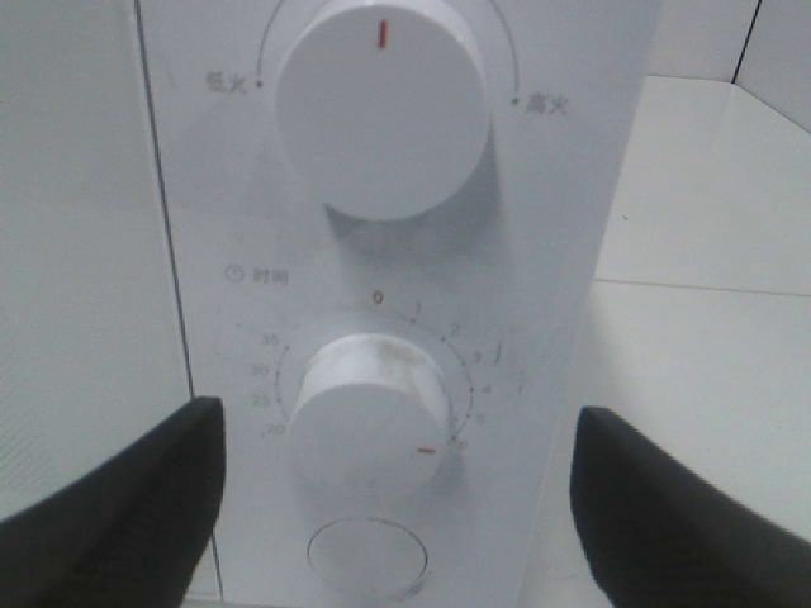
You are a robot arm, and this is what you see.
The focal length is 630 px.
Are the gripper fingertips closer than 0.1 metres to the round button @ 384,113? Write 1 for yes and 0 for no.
1
